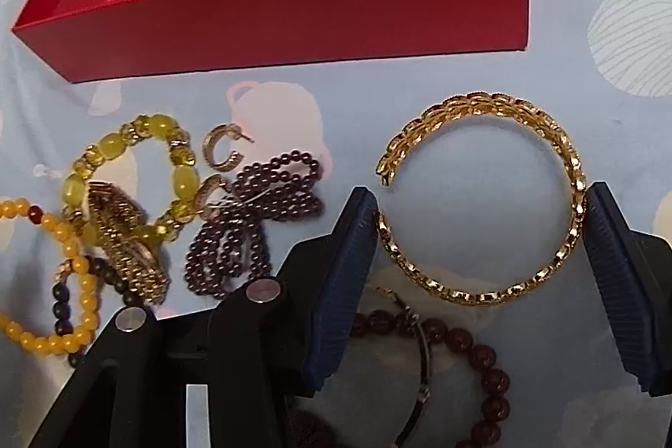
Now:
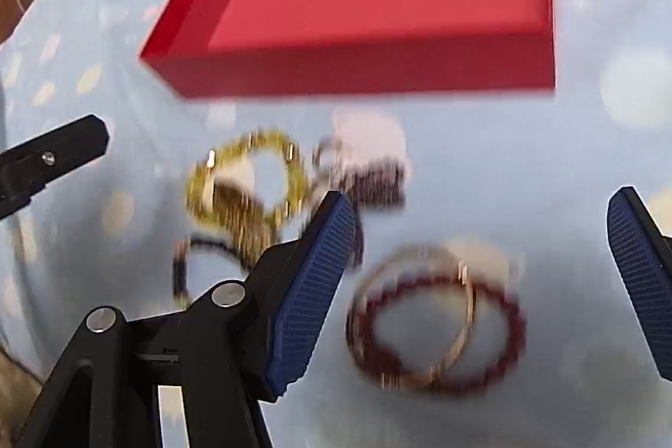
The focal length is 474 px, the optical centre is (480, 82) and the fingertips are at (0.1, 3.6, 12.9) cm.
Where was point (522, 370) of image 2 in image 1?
[507, 444]
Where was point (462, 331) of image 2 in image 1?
[416, 394]
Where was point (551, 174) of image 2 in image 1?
[530, 166]
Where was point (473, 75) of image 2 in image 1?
[415, 25]
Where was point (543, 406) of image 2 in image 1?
out of view
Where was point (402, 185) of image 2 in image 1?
[317, 187]
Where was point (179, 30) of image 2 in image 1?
out of view
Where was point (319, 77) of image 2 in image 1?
[224, 39]
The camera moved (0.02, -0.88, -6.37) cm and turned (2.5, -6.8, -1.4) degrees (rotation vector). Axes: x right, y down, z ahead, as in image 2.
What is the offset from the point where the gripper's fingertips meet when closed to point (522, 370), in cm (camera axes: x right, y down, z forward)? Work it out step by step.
Match in image 1: (507, 444)
Lens distortion: too large to triangulate
Depth by eye ≈ 15.7 cm
Right of the camera ≈ 1.6 cm
Down from the camera ≈ 11.0 cm
Offset = (right, down, depth) − fingertips = (1.6, 11.0, 15.7) − (0.1, 3.6, 12.9) = (1.5, 7.4, 2.8) cm
Would the fingertips close on that exact spot? no
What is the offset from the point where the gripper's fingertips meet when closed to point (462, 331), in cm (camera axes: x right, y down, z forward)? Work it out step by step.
Match in image 1: (416, 394)
Lens distortion: too large to triangulate
Depth by eye ≈ 17.0 cm
Right of the camera ≈ -0.7 cm
Down from the camera ≈ 9.9 cm
Offset = (right, down, depth) − fingertips = (-0.7, 9.9, 17.0) − (0.1, 3.6, 12.9) = (-0.8, 6.3, 4.1) cm
Would the fingertips close on that exact spot? no
